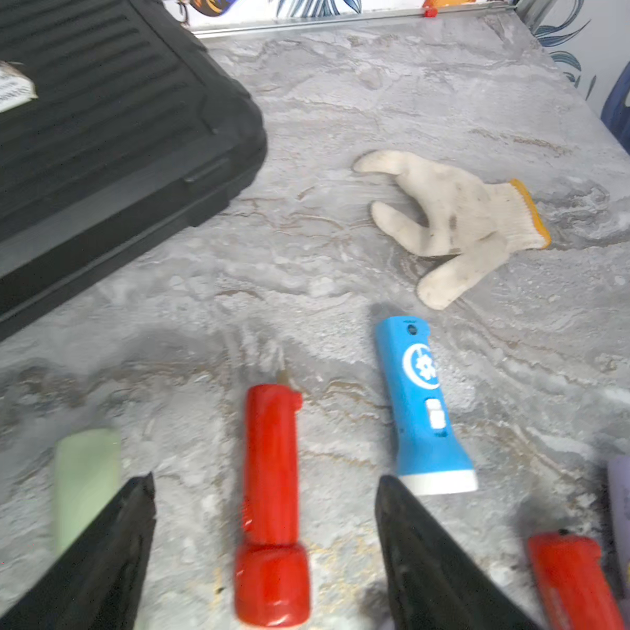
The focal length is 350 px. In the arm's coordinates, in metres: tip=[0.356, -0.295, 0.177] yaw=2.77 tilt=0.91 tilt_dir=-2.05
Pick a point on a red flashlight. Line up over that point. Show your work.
Red flashlight: pixel (271, 463)
Going straight down, the gripper lands at: (232, 482)
Gap right in the picture ≈ 0.022 m
Gap up in the picture ≈ 0.010 m
Picture right, in the arm's axes = (cos(yaw), sin(yaw)) = (cos(2.77), sin(2.77)) = (-0.932, 0.363)
Picture up, in the arm's axes = (-sin(yaw), cos(yaw)) = (-0.363, -0.932)
Move = gap right × picture right + gap up × picture up = 0.022 × (-0.932, 0.363) + 0.010 × (-0.363, -0.932) = (-0.024, -0.001) m
Goal = tip + move = (0.356, -0.295) + (-0.024, -0.001) = (0.332, -0.296) m
Distance to move = √((-0.024)² + (-0.001)²) = 0.024 m
Already lined up (within 0.02 m)? 0.024 ≥ 0.02, so no
